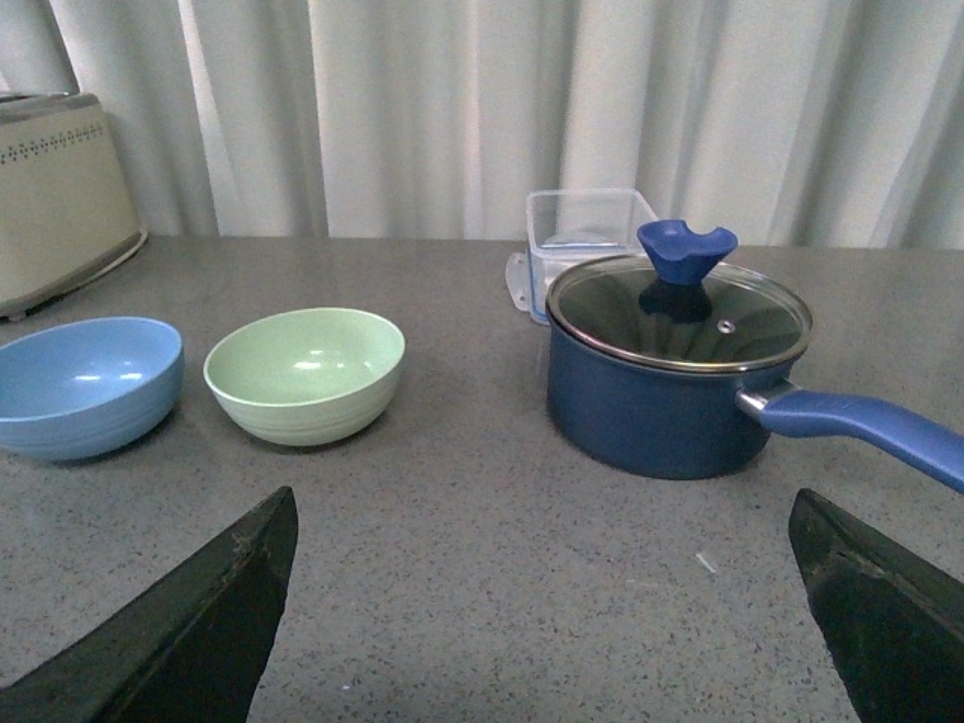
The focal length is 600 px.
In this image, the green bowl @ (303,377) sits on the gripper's left.
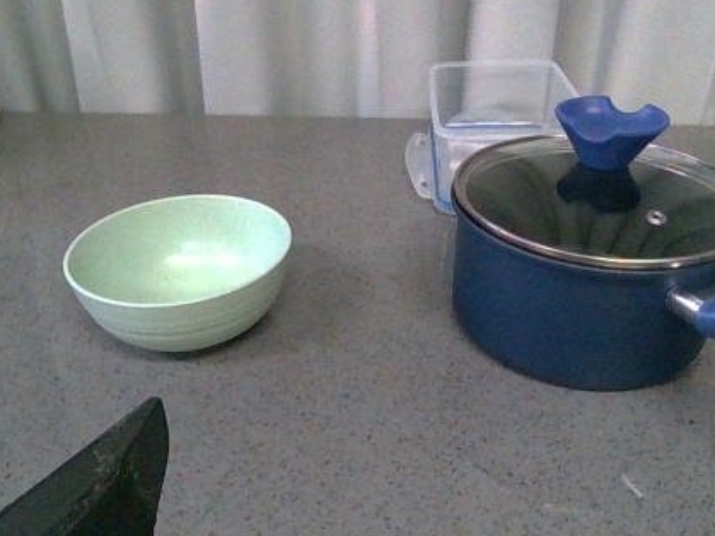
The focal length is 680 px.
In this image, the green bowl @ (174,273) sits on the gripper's left.
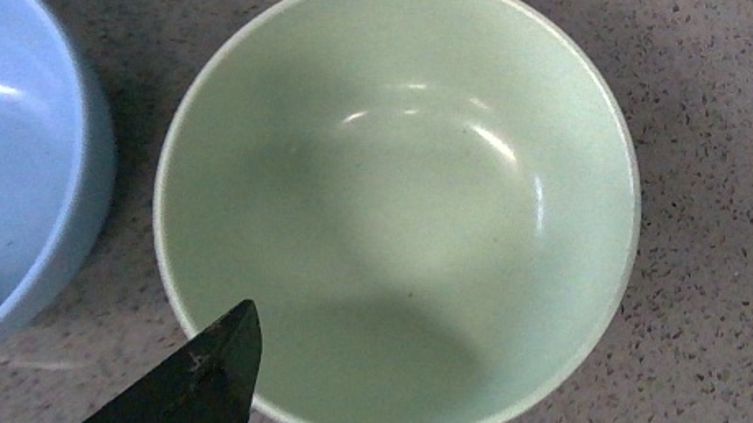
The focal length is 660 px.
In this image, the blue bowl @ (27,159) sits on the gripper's left.
